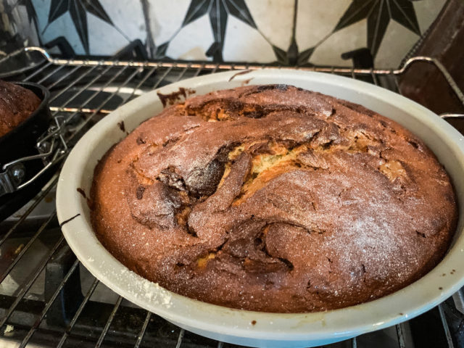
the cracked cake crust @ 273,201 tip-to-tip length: 215 mm
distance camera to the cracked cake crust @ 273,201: 278 mm
